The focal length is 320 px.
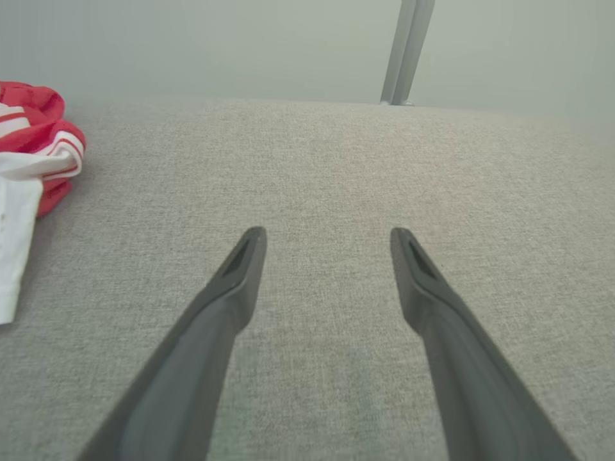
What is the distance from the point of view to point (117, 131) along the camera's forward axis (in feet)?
0.81

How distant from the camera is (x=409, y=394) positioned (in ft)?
0.43

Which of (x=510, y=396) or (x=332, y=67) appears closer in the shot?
(x=510, y=396)

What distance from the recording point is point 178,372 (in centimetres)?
6.4

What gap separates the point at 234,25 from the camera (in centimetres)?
54.7

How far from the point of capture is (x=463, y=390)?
0.206 ft

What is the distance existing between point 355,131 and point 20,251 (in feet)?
0.79

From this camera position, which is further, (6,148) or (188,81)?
(188,81)

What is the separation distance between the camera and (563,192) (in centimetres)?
23.8

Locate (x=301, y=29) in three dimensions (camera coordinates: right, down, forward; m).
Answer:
(-0.011, -0.382, 0.578)

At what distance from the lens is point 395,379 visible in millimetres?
134

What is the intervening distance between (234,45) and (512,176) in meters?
0.54

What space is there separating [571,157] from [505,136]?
0.06 m

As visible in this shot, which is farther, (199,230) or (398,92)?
(398,92)

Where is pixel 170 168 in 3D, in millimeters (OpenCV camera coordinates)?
(-94, -43, 219)

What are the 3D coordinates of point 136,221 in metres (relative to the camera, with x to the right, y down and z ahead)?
(-0.098, -0.005, 0.182)

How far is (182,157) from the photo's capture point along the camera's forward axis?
22.8 cm

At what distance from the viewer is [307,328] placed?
14.6cm

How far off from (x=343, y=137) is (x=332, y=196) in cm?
8.3

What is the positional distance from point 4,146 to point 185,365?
19.3cm

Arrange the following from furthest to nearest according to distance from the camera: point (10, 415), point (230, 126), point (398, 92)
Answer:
point (398, 92), point (230, 126), point (10, 415)

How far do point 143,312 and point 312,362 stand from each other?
0.260 ft

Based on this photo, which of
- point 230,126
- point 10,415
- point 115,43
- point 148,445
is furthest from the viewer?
point 115,43
